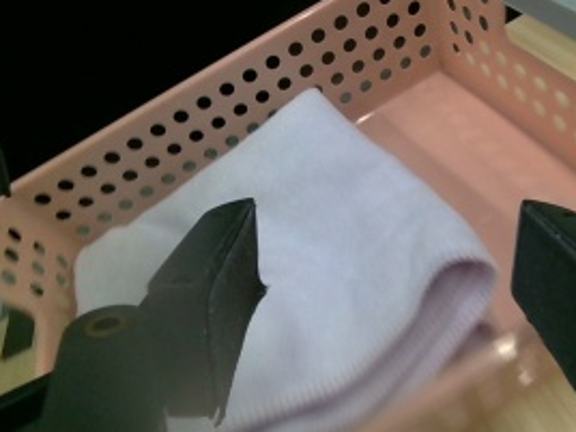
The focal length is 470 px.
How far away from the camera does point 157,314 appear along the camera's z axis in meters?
0.073

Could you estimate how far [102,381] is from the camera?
60mm

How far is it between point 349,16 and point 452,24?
0.209ft

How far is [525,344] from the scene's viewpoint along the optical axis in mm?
115

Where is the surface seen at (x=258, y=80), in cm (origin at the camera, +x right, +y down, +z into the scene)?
(-1.6, -7.8, 27.0)

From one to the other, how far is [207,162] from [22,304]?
120 mm

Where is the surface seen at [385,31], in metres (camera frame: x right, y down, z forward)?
(0.059, -0.111, 0.272)

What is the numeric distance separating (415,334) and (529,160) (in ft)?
0.403

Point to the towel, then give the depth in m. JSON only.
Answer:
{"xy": [321, 205], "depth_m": 0.231}

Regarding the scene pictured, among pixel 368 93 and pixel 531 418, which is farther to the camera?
pixel 368 93

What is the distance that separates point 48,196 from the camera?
0.286 metres

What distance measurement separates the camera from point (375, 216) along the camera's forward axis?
0.211m

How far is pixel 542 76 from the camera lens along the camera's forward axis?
0.211 m

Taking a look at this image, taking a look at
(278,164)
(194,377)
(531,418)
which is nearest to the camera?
(194,377)

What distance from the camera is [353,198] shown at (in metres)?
0.223

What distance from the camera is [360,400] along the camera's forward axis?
0.180 m

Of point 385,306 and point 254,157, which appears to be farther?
point 254,157

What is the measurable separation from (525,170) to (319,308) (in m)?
0.131
